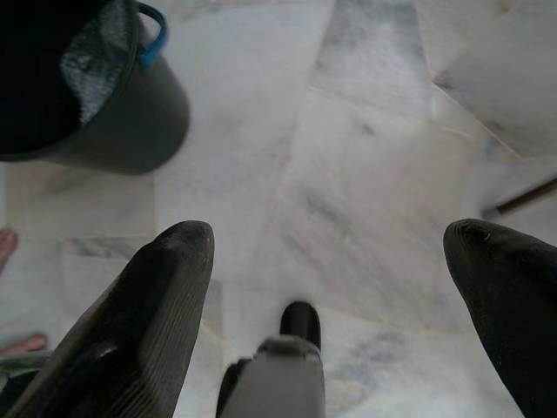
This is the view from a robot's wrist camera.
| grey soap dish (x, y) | Not in frame. |
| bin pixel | (95,87) |
